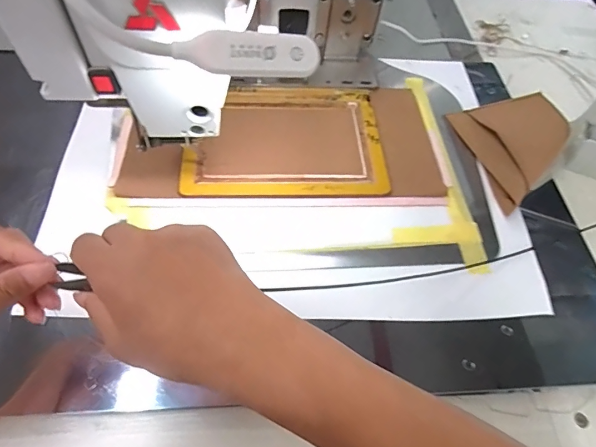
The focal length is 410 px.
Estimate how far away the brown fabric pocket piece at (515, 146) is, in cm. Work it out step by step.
Edge pixels: (449, 114), (510, 214)
Actual size ≈ 14.4 cm
Apparent size = √((510 - 449)² + (214 - 114)²) = 117 px
Depth = focal length · actual size / apparent size = 410 · 14.4 / 117 = 50.5 cm
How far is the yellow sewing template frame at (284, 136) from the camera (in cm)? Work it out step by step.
Edge pixels: (181, 156), (384, 154)
Actual size ≈ 23.8 cm
Apparent size = √((384 - 181)² + (156 - 154)²) = 203 px
Depth = focal length · actual size / apparent size = 410 · 23.8 / 203 = 48.1 cm
